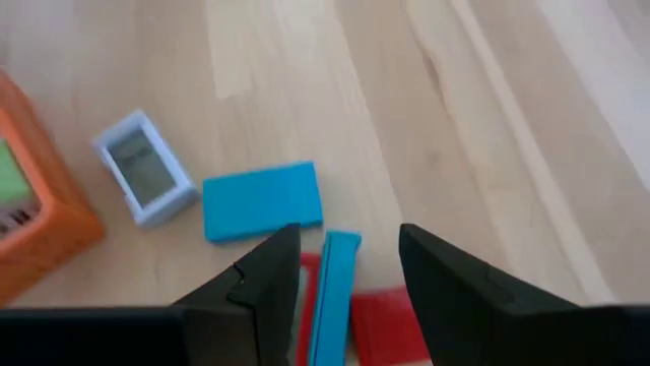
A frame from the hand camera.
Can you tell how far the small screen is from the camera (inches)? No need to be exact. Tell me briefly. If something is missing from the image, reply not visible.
I'd estimate 7 in.
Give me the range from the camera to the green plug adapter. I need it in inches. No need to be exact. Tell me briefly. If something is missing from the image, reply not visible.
not visible
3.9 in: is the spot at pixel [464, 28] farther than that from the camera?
Yes.
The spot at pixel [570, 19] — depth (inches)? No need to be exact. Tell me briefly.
9 in from the camera.
